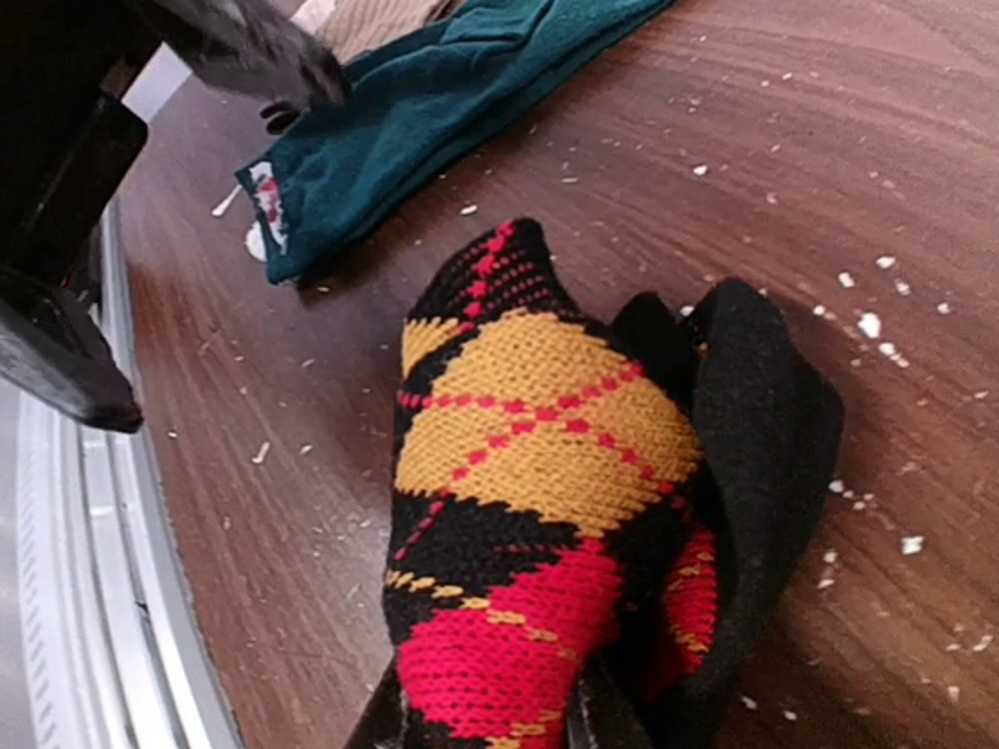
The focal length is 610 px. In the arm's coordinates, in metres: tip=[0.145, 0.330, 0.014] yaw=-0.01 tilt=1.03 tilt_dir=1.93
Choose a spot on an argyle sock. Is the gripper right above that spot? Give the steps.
Argyle sock: pixel (549, 469)
Spot straight below the gripper: (559, 659)
Gap right in the picture ≈ 0.021 m
Gap up in the picture ≈ 0.025 m
Picture right, in the arm's axes = (cos(yaw), sin(yaw)) = (cos(-0.01), sin(-0.01)) = (1.000, -0.010)
Picture up, in the arm's axes = (-sin(yaw), cos(yaw)) = (0.010, 1.000)
Move = gap right × picture right + gap up × picture up = 0.021 × (1.000, -0.010) + 0.025 × (0.010, 1.000) = (0.021, 0.025) m
New position = tip + move = (0.145, 0.330) + (0.021, 0.025) = (0.166, 0.355) m
Distance to move = √(0.021² + 0.025²) = 0.033 m
Lined up (within 0.02 m)? 0.033 ≥ 0.02, so no
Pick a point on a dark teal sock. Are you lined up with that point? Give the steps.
Dark teal sock: pixel (438, 90)
Spot straight below the gripper: (559, 659)
Gap right in the picture ≈ -0.030 m
Gap up in the picture ≈ 0.179 m
Picture right, in the arm's axes = (cos(yaw), sin(yaw)) = (cos(-0.01), sin(-0.01)) = (1.000, -0.010)
Picture up, in the arm's axes = (-sin(yaw), cos(yaw)) = (0.010, 1.000)
Move = gap right × picture right + gap up × picture up = -0.030 × (1.000, -0.010) + 0.179 × (0.010, 1.000) = (-0.028, 0.179) m
New position = tip + move = (0.145, 0.330) + (-0.028, 0.179) = (0.117, 0.509) m
Distance to move = √((-0.028)² + 0.179²) = 0.181 m
Lined up (within 0.02 m)? 0.181 ≥ 0.02, so no
